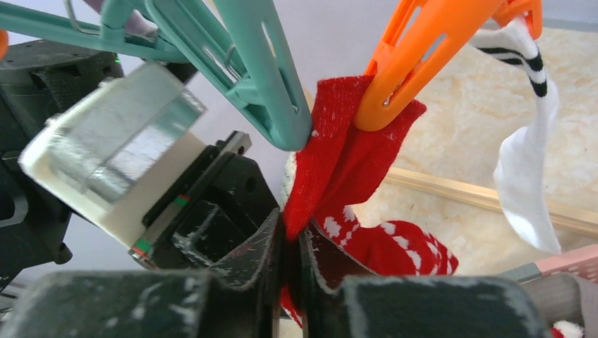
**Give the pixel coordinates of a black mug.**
I can't see the black mug here.

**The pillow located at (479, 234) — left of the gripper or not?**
The camera can't see the pillow from here.

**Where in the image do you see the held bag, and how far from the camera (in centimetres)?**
I don't see the held bag anywhere in the frame.

